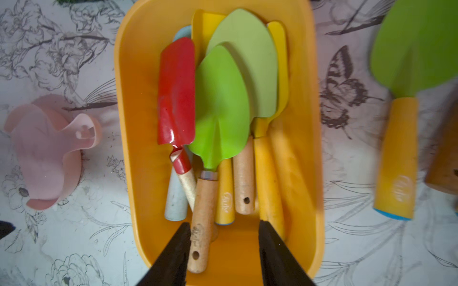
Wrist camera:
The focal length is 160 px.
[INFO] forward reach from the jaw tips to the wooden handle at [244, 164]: 77 mm.
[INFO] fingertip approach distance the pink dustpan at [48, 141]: 155 mm.
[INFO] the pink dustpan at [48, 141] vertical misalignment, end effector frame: Down 24 mm.
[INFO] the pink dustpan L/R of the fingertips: Left.
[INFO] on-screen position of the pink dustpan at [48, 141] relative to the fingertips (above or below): Above.
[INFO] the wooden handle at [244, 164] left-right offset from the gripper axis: Right 18 mm.
